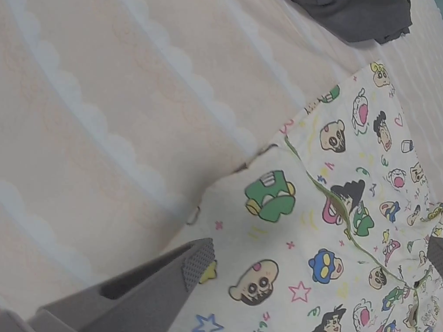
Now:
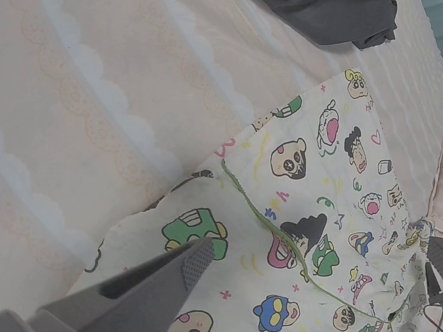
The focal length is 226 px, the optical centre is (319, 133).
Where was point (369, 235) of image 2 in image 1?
[396, 205]
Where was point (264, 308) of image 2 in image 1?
[316, 261]
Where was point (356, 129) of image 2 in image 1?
[382, 113]
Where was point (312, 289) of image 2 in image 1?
[353, 247]
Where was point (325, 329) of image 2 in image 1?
[363, 286]
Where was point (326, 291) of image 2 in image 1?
[364, 249]
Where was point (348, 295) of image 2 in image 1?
[381, 256]
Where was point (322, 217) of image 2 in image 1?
[361, 182]
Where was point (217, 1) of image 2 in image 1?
[270, 10]
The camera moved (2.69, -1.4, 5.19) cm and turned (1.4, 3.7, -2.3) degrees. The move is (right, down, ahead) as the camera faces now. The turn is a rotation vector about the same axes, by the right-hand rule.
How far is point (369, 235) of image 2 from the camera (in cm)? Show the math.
Same point in image 1: (396, 205)
Lens distortion: too large to triangulate
Depth ≈ 29.4 cm
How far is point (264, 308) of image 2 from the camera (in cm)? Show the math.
Same point in image 1: (316, 261)
Lens distortion: too large to triangulate
Depth ≈ 16.8 cm
